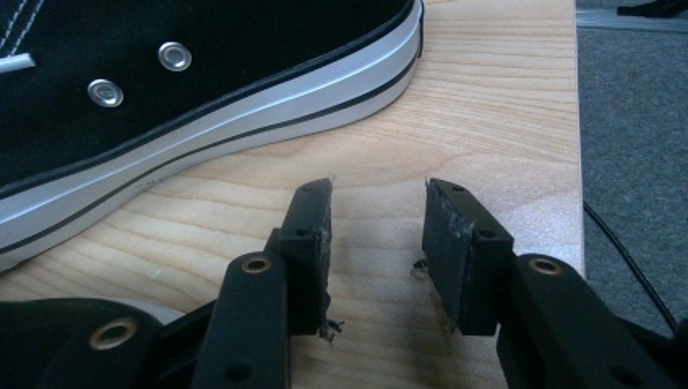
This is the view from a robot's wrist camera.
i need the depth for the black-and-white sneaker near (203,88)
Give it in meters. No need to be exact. 0.11 meters
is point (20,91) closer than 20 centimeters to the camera Yes
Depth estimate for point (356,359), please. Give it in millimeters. 100 millimeters
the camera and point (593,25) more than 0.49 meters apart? Yes
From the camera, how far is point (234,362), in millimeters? 48 millimeters
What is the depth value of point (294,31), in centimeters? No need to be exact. 11 centimeters
